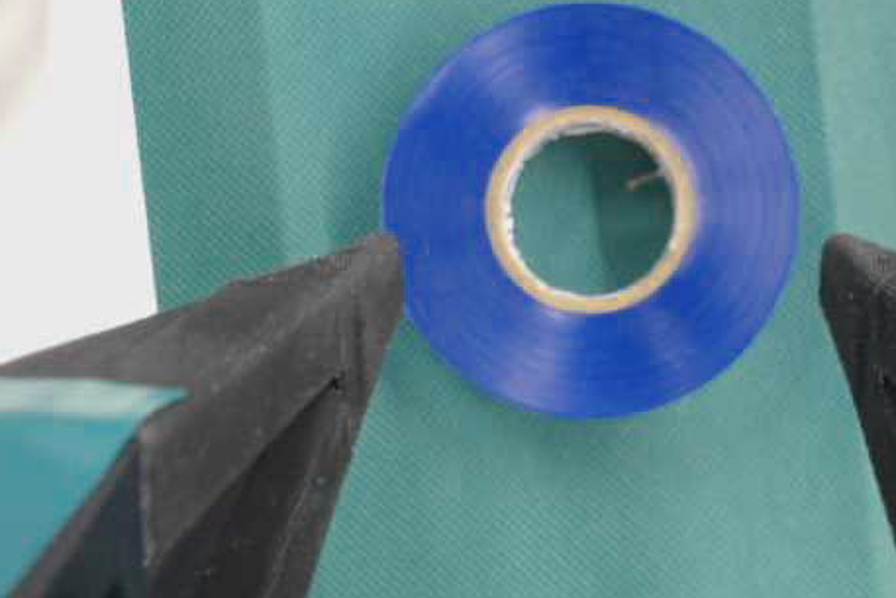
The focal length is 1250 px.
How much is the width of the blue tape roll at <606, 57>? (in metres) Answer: 0.073 m.
